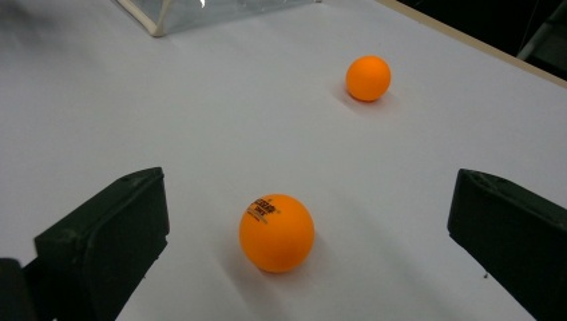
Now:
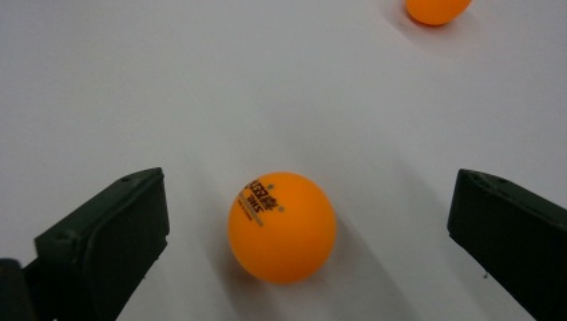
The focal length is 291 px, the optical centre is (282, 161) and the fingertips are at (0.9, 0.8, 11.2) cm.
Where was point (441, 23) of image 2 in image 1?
[373, 99]
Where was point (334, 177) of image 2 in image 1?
[309, 204]
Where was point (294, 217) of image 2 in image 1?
[287, 216]
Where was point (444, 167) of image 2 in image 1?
[388, 195]
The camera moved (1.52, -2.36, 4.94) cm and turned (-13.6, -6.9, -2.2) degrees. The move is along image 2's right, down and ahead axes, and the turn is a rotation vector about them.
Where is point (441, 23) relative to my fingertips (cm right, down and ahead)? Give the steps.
In image 1: (373, 99)
Lens distortion: small, but there's too little parallax to triangulate reliably
Depth ≈ 18.0 cm
Right of the camera ≈ 10.0 cm
Down from the camera ≈ -8.6 cm
Offset = (right, down, depth) - fingertips = (10.0, -8.6, 18.0) - (0.9, 0.8, 11.2) = (9.1, -9.4, 6.8) cm
Between the fingers? no
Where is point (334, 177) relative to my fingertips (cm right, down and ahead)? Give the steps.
In image 1: (309, 204)
Lens distortion: small
Corrected for the turn = (309, 204) rotated by (13.6, 6.9, 2.2) degrees = (344, 136)
Parallax in y = 136 - 177 = -41 px
Pixels from centre = 136 - 161 = -25 px
Depth = (focal length × move down - pixels from centre × move ahead) / parallax = (291 × (-2.36) - (-25) × 4.94) / (-41) = (-686.76 - (-123.5)) / (-41) = -563.26 / (-41) = 13.7 cm
Right of the camera = (x - centre x) × depth / focal length = (334 - 282) × 13.7 / 291 = 2.4 cm
Down from the camera = (y - centre y) × depth / focal length = (177 - 161) × 13.7 / 291 = 0.8 cm
Offset = (right, down, depth) - fingertips = (2.4, 0.8, 13.7) - (0.9, 0.8, 11.2) = (1.5, 0.0, 2.5) cm
Between the fingers? no
